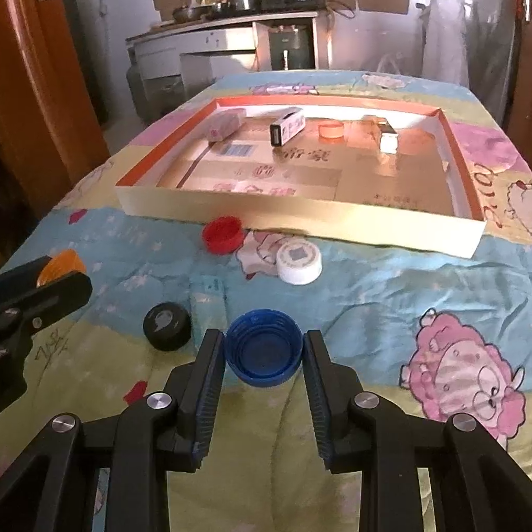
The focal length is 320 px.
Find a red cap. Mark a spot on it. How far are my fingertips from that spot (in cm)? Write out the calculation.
Where the fingertips would meet: at (268, 344), depth ≈ 12.9 cm
Red cap: at (223, 233), depth ≈ 23.8 cm
Ahead = object depth - fingertip depth = 23.8 - 12.9 = 10.9 cm
Right of the fingertips ≈ -3.2 cm
Down from the fingertips ≈ -5.3 cm
Distance = √(ahead² + right² + down²) = √(10.9² + (-3.2)² + (-5.3)²) = 12.5 cm
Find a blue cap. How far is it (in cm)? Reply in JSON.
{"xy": [264, 339], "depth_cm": 12.5}
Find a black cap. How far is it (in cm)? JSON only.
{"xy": [168, 320], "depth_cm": 18.2}
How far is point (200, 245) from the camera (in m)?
0.24
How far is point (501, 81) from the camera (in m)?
0.99
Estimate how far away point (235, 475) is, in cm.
12.5
